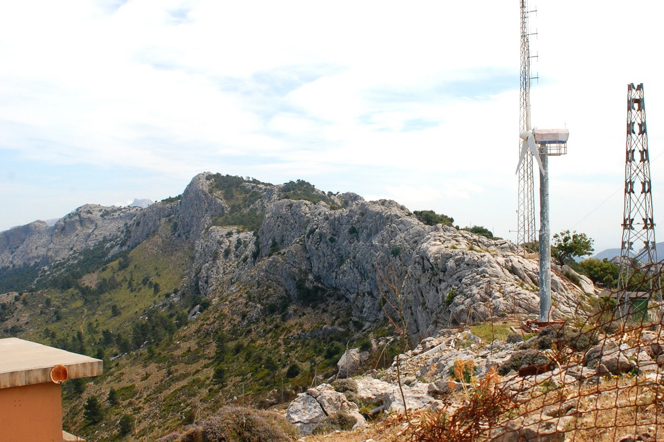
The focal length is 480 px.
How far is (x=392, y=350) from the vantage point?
29626 mm

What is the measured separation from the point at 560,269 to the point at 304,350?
1018 inches

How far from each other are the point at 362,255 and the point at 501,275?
88.3 feet

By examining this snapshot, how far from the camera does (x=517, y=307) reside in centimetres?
2078

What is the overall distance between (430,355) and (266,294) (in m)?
44.5

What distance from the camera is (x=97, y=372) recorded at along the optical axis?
6.69 meters

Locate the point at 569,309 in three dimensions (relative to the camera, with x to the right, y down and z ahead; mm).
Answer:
(10489, 3928, 20661)

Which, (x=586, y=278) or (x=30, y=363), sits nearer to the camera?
(x=30, y=363)

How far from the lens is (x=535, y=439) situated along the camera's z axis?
4238mm

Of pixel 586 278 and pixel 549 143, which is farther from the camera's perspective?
pixel 586 278

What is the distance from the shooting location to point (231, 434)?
9368 millimetres

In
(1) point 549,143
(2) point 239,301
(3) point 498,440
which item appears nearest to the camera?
(3) point 498,440

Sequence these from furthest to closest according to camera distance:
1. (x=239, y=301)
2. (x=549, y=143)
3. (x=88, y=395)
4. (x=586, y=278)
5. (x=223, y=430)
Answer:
(x=239, y=301), (x=88, y=395), (x=586, y=278), (x=549, y=143), (x=223, y=430)

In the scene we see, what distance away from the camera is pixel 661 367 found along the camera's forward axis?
6245 mm

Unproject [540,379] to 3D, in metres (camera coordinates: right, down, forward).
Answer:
(3.53, 2.68, 7.89)

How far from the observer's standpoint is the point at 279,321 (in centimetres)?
5406

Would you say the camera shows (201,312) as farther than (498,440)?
Yes

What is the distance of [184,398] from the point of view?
137ft

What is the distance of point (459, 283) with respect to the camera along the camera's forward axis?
2605 cm

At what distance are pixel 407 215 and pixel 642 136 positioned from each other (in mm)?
26026

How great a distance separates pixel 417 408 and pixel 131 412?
136 ft

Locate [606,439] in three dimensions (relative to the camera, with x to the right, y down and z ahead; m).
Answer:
(2.83, 2.26, 4.79)

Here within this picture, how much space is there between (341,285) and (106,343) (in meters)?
37.6
